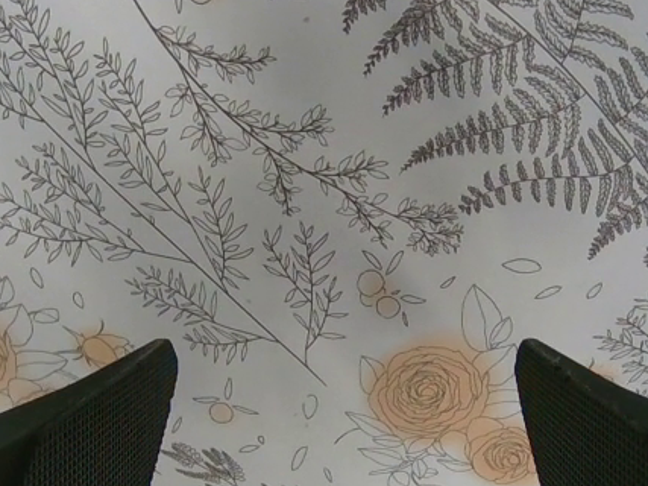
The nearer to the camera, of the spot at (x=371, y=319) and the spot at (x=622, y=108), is the spot at (x=622, y=108).
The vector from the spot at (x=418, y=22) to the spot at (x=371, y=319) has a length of 9.5 cm.
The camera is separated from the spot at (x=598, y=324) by 19.6 cm.
